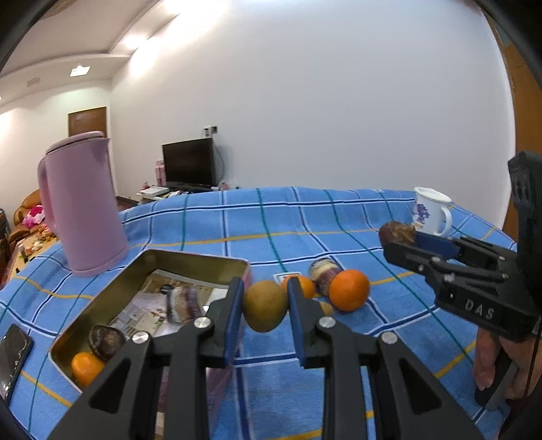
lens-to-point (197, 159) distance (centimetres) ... 175
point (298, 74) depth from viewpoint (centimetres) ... 116
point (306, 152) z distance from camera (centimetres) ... 138
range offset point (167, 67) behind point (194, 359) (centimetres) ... 162
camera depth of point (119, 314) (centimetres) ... 19
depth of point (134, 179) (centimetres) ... 279
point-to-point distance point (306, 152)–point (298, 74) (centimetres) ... 61
